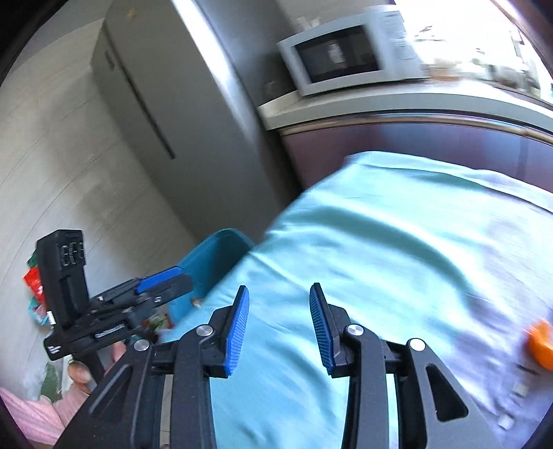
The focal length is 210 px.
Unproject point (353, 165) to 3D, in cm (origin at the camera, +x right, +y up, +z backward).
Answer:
(12.6, 12.3, -32.4)

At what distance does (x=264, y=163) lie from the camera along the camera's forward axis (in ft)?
2.11

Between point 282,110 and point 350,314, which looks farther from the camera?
point 282,110

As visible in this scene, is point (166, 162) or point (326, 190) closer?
point (326, 190)

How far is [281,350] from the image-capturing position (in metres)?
0.17

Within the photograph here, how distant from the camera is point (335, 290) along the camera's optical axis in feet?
0.61

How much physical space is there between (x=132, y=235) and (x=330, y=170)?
1224 millimetres

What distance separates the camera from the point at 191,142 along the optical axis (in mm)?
709

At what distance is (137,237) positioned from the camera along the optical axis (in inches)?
45.71

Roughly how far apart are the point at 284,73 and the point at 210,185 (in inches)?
22.20

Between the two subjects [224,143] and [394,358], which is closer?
[394,358]

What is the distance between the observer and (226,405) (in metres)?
0.14

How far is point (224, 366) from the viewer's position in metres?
0.06

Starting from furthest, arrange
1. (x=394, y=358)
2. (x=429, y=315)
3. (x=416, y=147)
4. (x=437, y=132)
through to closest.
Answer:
(x=416, y=147) > (x=437, y=132) > (x=429, y=315) > (x=394, y=358)

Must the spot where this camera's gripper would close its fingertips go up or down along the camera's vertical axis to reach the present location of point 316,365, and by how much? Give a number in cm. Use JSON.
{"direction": "down", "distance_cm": 6.2}

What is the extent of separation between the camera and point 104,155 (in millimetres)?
890

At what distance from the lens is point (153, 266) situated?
126.5cm

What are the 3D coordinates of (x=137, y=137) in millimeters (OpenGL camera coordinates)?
(-779, 562, -886)

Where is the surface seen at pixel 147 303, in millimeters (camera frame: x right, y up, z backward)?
(-103, -51, -140)

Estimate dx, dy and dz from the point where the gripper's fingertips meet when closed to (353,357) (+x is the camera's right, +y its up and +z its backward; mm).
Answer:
(26, -7, 64)

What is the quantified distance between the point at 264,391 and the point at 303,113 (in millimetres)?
617

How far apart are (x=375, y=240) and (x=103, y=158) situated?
143.0cm

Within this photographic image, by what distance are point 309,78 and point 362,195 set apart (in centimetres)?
60.9

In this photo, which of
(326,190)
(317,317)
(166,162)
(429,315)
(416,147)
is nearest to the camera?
(317,317)

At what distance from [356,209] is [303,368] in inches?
7.24

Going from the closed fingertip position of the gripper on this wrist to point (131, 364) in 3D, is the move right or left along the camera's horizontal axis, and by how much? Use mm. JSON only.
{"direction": "left", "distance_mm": 55}

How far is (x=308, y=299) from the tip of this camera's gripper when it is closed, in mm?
71
